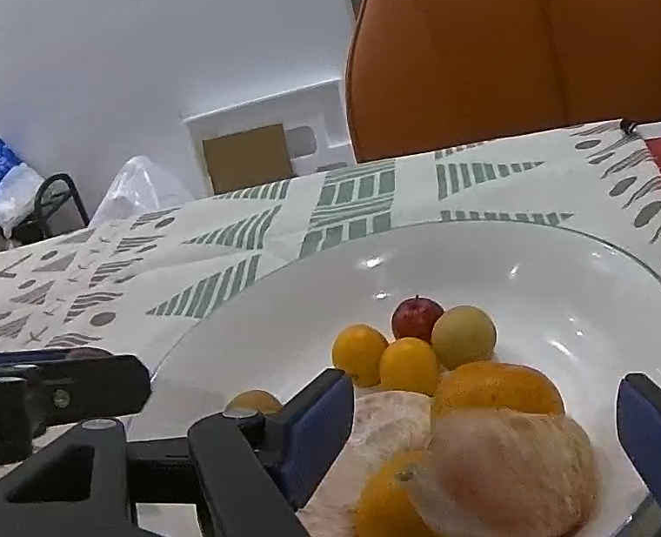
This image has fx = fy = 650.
- State how much farther from the camera the spot at pixel x=110, y=197 is than the spot at pixel x=244, y=325.
- 57.2 inches
- how far is it the spot at pixel x=92, y=147 to the spot at pixel x=96, y=50
- 11.8 inches
- In this picture, how far from the camera is the spot at pixel x=561, y=306?
- 9.8 inches
- Now find how far the spot at pixel x=110, y=197 is from the spot at pixel x=561, y=306.
- 65.9 inches
- Distance, the spot at pixel x=329, y=195 to the spot at pixel x=244, y=325?
- 7.8 inches
- Quick sanity check: the spot at pixel x=329, y=195 more than 30 inches out from the camera? Return a boolean.
- false
- Give the depth of the spot at pixel x=96, y=50 relative to the camera.
- 68.7 inches
